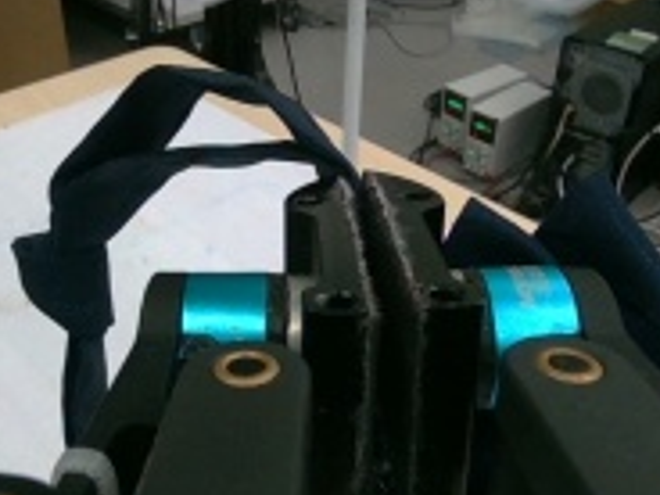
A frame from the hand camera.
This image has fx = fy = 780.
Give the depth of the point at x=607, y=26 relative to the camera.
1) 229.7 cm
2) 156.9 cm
2) 156.9 cm
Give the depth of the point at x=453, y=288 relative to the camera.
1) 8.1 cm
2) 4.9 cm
1) 8.1 cm
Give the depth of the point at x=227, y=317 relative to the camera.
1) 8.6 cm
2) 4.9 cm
1) 8.6 cm
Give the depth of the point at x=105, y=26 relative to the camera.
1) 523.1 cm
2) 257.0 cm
2) 257.0 cm
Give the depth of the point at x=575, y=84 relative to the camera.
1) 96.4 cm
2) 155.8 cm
2) 155.8 cm
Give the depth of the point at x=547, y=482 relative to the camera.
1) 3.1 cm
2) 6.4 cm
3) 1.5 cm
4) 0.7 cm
2) 6.4 cm
